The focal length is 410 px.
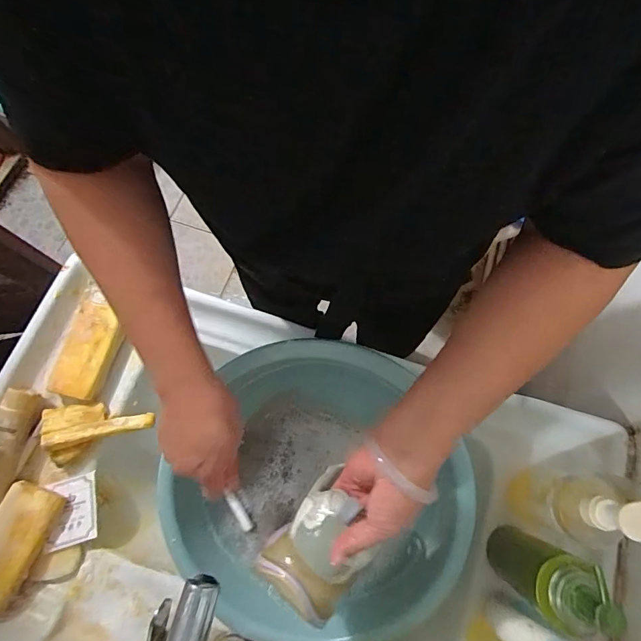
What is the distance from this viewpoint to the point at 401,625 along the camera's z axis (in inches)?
17.86

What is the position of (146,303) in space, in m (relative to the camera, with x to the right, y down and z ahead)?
(-0.147, -0.015, 0.365)

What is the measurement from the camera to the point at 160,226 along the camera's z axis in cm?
38.9

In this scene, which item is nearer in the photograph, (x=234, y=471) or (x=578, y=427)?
(x=234, y=471)

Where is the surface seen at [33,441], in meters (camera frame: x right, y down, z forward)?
(-0.368, 0.156, 0.567)

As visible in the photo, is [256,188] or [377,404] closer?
[256,188]

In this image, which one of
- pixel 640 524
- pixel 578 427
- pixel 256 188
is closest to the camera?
pixel 640 524

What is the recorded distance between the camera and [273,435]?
578 millimetres

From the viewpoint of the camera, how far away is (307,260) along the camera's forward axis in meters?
0.46

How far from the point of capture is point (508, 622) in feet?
1.35

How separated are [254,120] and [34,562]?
1.844 feet

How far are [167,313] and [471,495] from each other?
36.9 centimetres

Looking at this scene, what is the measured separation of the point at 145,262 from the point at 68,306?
30.6 centimetres

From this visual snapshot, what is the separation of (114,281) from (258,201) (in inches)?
6.13

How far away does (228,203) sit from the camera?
16.59 inches

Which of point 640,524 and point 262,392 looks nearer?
point 640,524

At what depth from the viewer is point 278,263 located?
462 mm

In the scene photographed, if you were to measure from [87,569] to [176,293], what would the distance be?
0.39 m

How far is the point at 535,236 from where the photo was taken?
314 mm

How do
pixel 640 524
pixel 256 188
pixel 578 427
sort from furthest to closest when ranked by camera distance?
pixel 578 427
pixel 256 188
pixel 640 524

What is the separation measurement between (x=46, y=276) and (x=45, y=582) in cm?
79.6

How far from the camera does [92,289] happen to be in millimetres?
614

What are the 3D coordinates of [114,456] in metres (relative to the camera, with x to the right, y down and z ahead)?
(-0.278, 0.185, 0.589)
